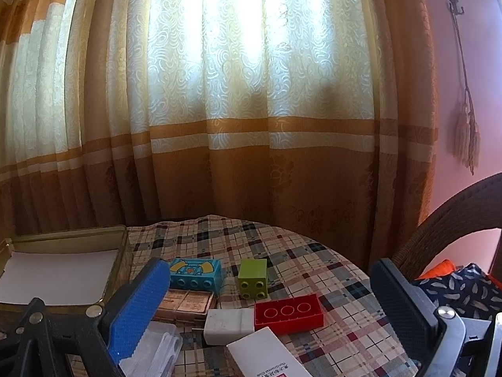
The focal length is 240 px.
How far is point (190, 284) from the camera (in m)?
0.245
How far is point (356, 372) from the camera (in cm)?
13.8
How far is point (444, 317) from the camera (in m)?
0.056
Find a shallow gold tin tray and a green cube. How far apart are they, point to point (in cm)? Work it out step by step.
Shallow gold tin tray: pixel (97, 237), depth ~ 31.5 cm
Green cube: pixel (252, 275), depth ~ 24.8 cm
Gap in the image plane ~ 26.2 cm
Depth gap = 31.5 - 24.8 = 6.7 cm
Total distance = sqrt(gap in the image plane**2 + depth gap**2) = sqrt(26.2**2 + 6.7**2) = 27.0 cm
